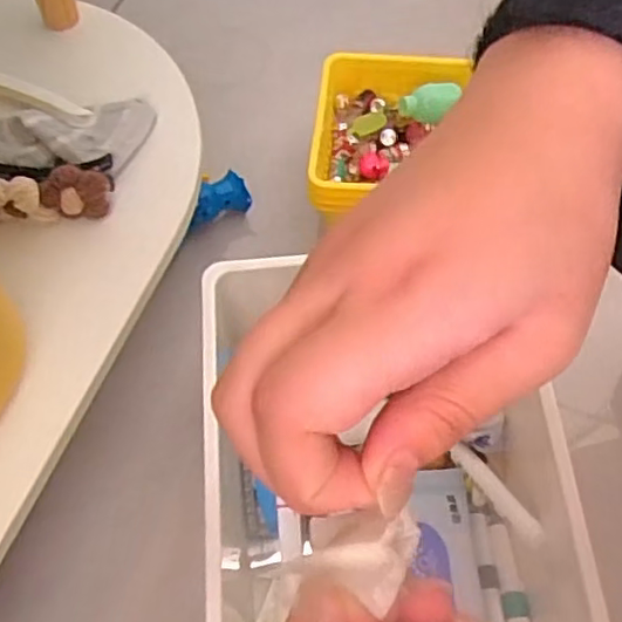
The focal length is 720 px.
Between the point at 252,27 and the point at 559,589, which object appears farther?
the point at 252,27

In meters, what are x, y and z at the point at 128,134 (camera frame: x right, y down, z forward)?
(-0.105, -0.102, 0.414)

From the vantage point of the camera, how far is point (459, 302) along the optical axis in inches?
6.25

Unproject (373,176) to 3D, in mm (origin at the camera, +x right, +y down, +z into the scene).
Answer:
(41, -89, 482)

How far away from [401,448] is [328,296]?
0.040 metres

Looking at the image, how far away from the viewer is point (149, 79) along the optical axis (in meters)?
0.444

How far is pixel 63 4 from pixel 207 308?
0.773 ft

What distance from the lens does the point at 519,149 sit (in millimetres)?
178

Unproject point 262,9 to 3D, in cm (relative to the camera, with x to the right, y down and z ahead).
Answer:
(-4.3, -26.6, 64.4)

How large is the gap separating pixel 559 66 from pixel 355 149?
29.7 centimetres

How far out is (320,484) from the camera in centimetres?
16.1

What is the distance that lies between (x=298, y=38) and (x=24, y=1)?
8.89 inches

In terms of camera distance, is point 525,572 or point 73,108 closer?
point 525,572

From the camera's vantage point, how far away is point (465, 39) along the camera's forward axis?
0.637m

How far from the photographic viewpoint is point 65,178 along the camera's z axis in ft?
1.227

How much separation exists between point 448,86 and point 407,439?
1.172ft

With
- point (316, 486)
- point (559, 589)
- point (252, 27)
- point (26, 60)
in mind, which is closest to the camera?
point (316, 486)

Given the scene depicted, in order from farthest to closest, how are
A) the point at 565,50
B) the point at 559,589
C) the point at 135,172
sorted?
the point at 135,172, the point at 559,589, the point at 565,50

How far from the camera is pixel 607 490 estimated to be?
0.422 meters

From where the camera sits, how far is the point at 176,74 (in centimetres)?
44.3

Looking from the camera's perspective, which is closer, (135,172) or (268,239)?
(135,172)

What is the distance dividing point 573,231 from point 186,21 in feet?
1.769

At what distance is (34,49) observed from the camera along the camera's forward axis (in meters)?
0.465
